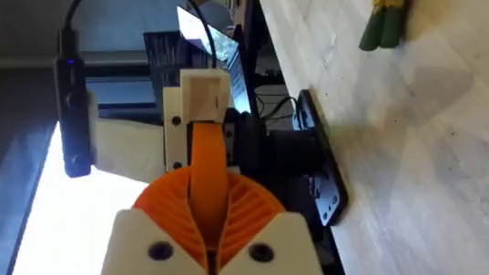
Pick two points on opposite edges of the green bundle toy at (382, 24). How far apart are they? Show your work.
Actual size ≈ 2.9 cm
Endpoints: (368, 23), (405, 27)
Apparent size = √((405 - 368)² + (27 - 23)²) = 37 px
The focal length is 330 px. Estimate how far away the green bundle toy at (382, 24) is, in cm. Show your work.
Distance from the camera = focal length × actual size / apparent size = 330 × 2.9 / 37 = 25.9 cm
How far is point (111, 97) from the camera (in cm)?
422.1
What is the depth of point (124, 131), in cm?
34.0
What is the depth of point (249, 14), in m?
1.570
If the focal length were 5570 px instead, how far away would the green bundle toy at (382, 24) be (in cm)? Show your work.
Distance from the camera = focal length × actual size / apparent size = 5570 × 2.9 / 37 = 436.6 cm
